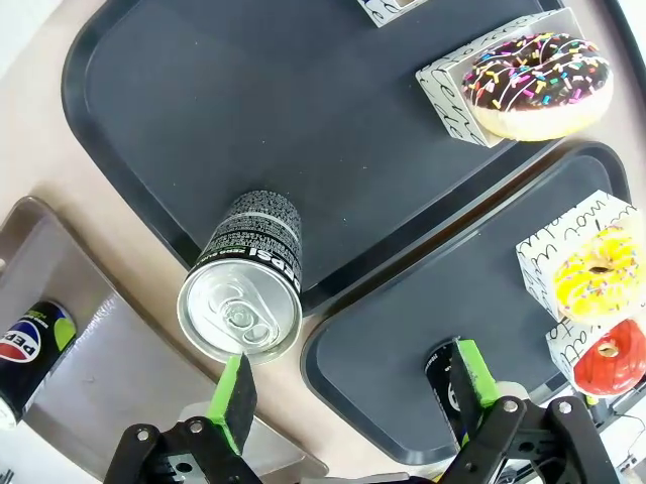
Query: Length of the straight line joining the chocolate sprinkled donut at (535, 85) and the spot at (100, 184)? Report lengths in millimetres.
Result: 278 millimetres
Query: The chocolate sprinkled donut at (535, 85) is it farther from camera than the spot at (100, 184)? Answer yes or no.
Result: no
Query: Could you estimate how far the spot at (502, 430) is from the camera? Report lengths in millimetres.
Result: 81 millimetres
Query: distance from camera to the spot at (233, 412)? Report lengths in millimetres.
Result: 108 millimetres
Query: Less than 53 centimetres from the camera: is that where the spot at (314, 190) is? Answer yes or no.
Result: yes
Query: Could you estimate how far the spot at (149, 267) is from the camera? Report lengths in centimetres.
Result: 25.4 centimetres
